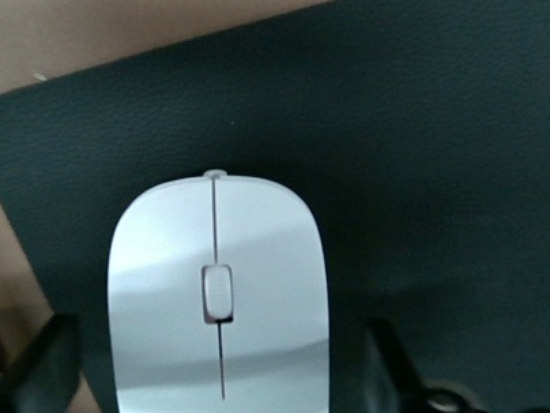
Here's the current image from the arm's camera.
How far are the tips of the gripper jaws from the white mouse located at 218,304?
Estimated at 1.2 in.
